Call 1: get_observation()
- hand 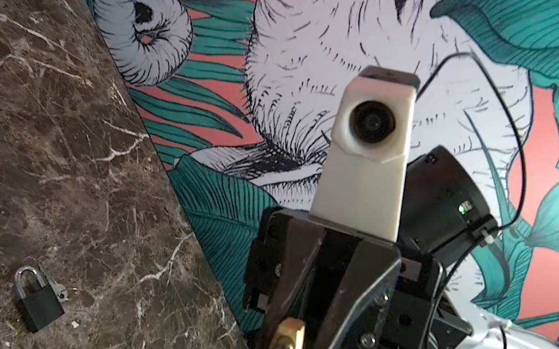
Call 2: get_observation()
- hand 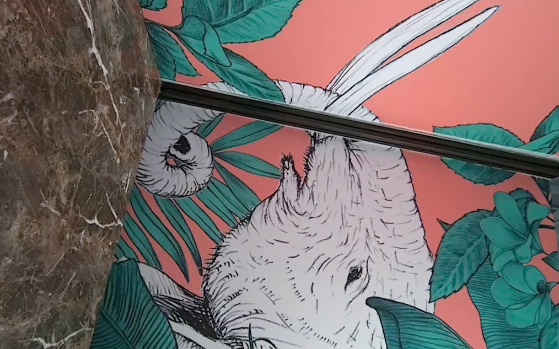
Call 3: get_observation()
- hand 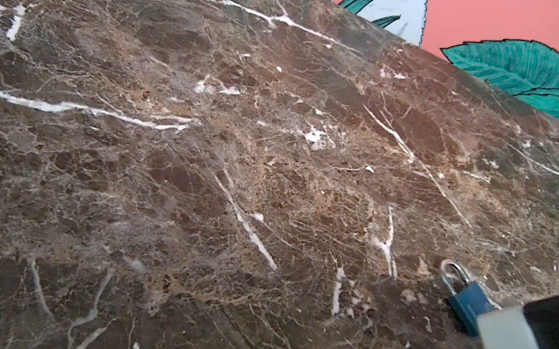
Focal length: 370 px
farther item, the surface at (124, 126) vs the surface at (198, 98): the surface at (198, 98)
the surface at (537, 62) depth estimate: 62 centimetres
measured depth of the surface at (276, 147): 34 centimetres
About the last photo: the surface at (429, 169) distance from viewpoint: 42 centimetres
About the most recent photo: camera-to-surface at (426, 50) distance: 57 centimetres
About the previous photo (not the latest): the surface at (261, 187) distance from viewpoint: 83 centimetres
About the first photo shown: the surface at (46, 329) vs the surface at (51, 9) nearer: the surface at (46, 329)
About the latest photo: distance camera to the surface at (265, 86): 38 centimetres
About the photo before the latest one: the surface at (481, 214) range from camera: 87 centimetres
